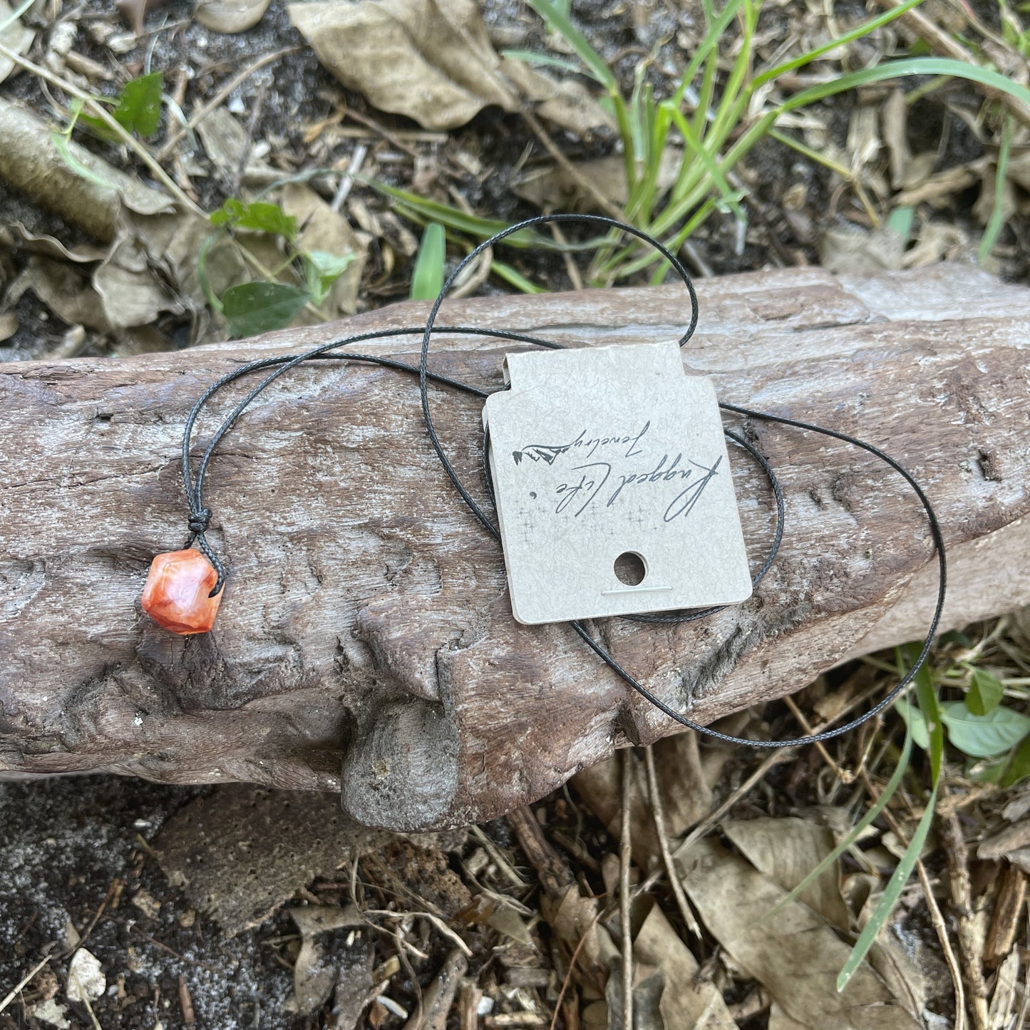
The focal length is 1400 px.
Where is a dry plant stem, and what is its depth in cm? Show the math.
Location: (930, 907)
Opposite edges: (862, 768), (963, 1028)
Size in the image = sqrt((963 - 862)^2 + (1028 - 768)^2) = 279 px
Physical size: about 7.0 cm
Depth = focal length * physical size / size in the image = 1400 * 7.0 / 279 = 35.1 cm
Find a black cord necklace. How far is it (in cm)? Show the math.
Location: (477, 511)
Opposite edges: (187, 418), (941, 554)
Size in the image = sqrt((941 - 187)^2 + (554 - 418)^2) = 766 px
Physical size: about 15.7 cm
Depth = focal length * physical size / size in the image = 1400 * 15.7 / 766 = 28.7 cm
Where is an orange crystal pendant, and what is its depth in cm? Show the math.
Location: (182, 592)
Opposite edges: (173, 551), (189, 632)
Size in the image = sqrt((189 - 173)^2 + (632 - 551)^2) = 83 px
Physical size: about 1.6 cm
Depth = focal length * physical size / size in the image = 1400 * 1.6 / 83 = 27.0 cm
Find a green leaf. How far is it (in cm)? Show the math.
Location: (889, 893)
Opposite edges: (840, 990), (936, 786)
Size in the image = sqrt((936 - 840)^2 + (990 - 786)^2) = 225 px
Physical size: about 5.2 cm
Depth = focal length * physical size / size in the image = 1400 * 5.2 / 225 = 32.4 cm
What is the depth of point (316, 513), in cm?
28.3
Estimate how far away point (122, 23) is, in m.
0.388
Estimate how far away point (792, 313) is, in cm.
33.6
